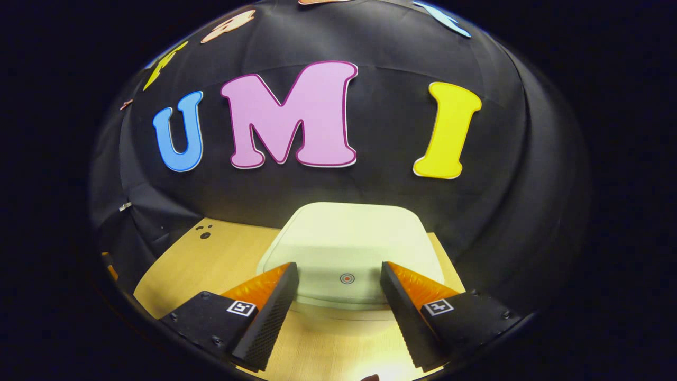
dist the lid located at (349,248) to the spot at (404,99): 0.357 meters.
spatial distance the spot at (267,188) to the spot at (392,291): 0.473 meters.
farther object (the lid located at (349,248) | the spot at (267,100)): The spot at (267,100).
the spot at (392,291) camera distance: 0.101 meters.
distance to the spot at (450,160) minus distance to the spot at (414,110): 0.062 meters.
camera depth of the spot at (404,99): 0.297 meters.
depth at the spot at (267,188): 0.483 meters.
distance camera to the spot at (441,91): 0.260 meters.
